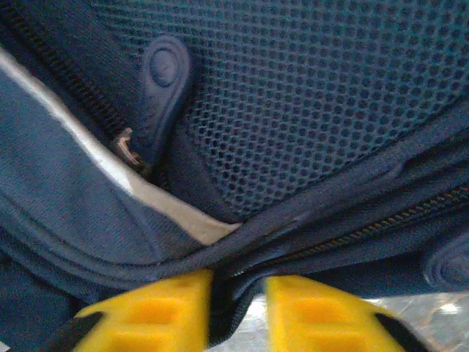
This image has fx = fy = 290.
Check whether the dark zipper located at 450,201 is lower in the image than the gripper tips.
No
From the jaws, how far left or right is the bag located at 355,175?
Right 0.033 m
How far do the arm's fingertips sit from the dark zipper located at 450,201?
Around 0.068 m
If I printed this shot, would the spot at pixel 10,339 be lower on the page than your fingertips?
Yes
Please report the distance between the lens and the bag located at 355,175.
Around 0.079 m
